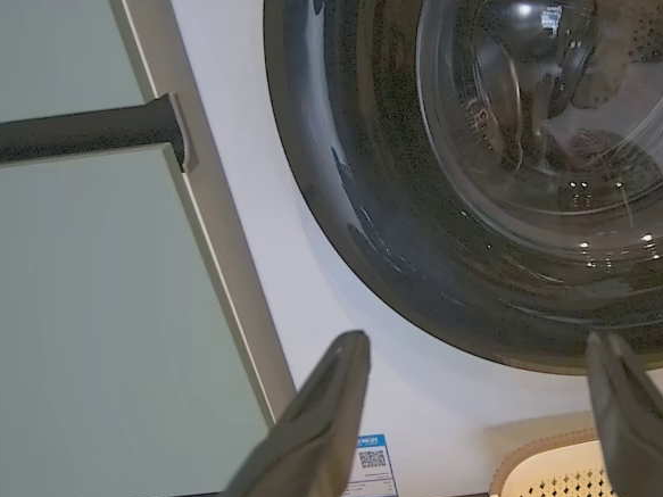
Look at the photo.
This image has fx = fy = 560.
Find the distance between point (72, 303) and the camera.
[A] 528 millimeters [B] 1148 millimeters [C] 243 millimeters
[A]
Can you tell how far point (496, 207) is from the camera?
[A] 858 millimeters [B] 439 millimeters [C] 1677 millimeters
[B]
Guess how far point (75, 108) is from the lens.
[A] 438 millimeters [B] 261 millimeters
[A]
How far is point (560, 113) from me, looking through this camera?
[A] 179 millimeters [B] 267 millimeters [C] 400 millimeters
[C]
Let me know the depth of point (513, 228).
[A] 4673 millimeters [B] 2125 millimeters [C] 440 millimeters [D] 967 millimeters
[C]
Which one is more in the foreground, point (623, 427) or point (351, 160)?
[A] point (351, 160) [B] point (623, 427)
[B]
